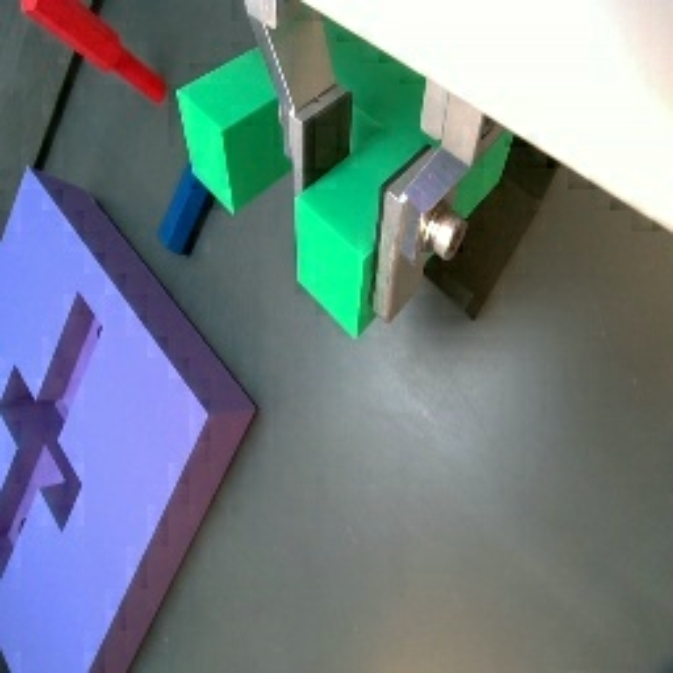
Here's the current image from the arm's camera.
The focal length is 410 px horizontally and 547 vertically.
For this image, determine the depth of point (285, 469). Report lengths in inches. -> 10.9 inches
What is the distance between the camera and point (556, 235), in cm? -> 21.7 centimetres
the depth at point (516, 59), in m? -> 0.066 metres
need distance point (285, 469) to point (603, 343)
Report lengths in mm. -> 193 millimetres
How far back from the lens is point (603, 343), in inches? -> 8.1 inches
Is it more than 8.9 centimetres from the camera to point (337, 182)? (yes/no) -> yes
